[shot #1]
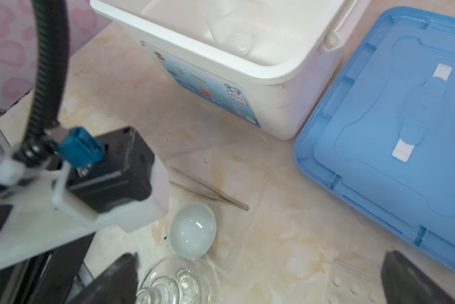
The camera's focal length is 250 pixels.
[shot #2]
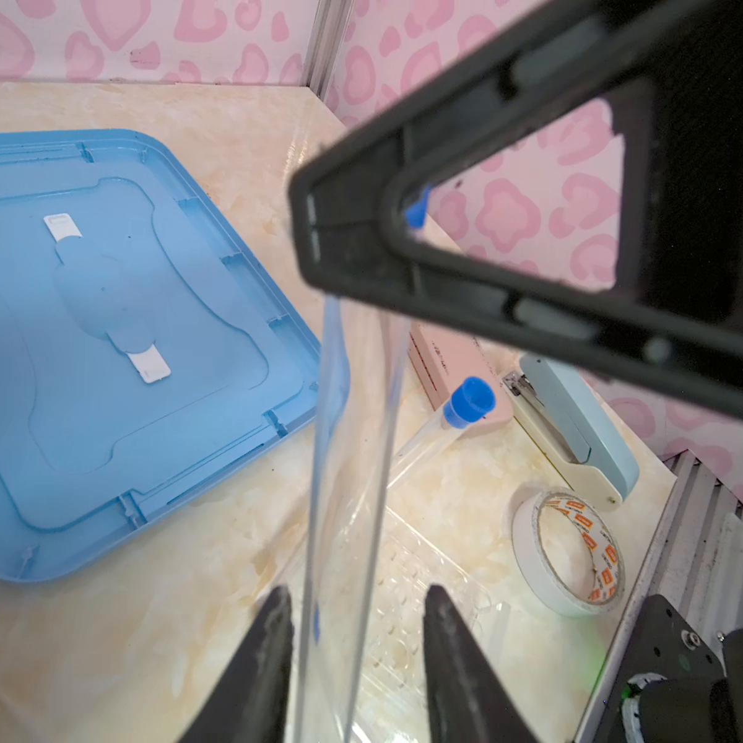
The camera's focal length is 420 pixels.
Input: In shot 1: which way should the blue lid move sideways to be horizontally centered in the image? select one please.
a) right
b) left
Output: b
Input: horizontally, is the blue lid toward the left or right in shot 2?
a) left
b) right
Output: a
